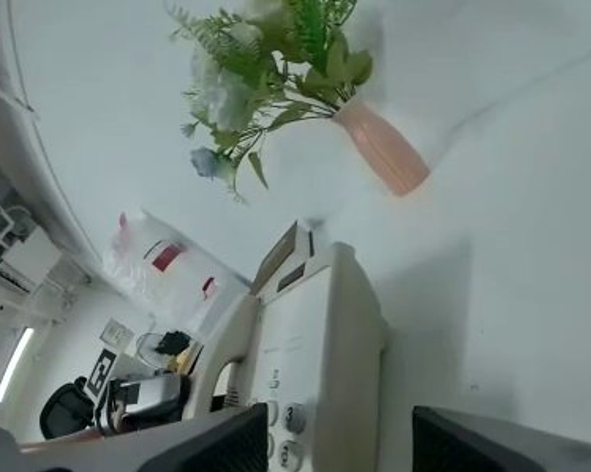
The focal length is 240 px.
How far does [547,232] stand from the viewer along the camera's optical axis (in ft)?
0.32

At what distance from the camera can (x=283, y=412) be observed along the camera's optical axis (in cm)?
10.0

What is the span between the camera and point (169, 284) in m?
0.93

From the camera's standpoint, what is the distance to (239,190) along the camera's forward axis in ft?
2.09

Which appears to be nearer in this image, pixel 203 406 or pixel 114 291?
pixel 203 406

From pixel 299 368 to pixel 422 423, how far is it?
0.07 metres

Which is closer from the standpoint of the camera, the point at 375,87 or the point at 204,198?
the point at 375,87

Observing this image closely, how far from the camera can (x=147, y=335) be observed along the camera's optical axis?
12.090ft

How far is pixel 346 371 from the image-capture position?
96mm

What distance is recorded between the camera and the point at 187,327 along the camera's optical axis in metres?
0.95

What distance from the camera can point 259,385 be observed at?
13.7cm

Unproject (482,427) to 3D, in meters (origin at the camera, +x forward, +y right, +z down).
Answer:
(0.043, 0.056, 0.055)

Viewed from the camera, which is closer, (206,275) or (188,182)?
(188,182)

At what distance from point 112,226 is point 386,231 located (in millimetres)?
1667

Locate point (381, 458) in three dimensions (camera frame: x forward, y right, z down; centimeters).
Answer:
(8.6, 4.4, 11.8)

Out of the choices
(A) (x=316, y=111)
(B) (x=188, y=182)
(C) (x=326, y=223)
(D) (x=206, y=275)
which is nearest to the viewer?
(A) (x=316, y=111)

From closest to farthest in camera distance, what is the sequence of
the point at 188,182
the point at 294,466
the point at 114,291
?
1. the point at 294,466
2. the point at 188,182
3. the point at 114,291

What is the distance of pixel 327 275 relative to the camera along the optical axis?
132mm

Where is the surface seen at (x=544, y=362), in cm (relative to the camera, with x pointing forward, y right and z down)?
(5.9, 10.6, 4.8)

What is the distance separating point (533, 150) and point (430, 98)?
0.649 feet

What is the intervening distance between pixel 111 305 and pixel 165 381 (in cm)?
529.0

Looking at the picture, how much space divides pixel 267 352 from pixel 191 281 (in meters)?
0.93

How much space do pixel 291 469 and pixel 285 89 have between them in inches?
12.61
